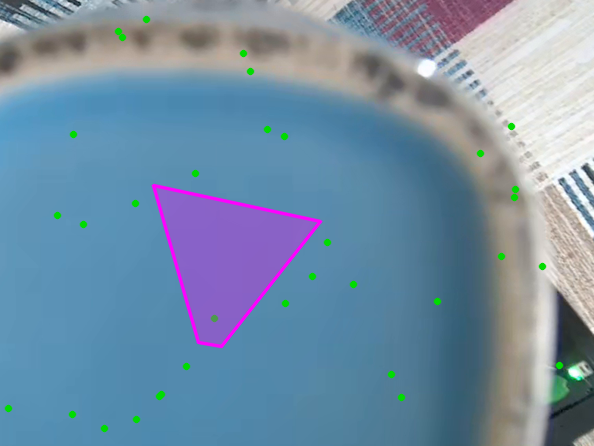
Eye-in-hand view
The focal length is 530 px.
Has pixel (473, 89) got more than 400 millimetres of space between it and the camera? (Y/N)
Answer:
Y
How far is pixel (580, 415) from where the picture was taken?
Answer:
Its depth is about 281 millimetres.
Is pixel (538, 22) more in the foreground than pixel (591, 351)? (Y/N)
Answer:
N
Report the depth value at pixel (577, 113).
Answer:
715 millimetres.
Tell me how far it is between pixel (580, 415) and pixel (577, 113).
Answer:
Around 519 millimetres.
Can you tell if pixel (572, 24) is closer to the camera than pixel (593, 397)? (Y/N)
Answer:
N
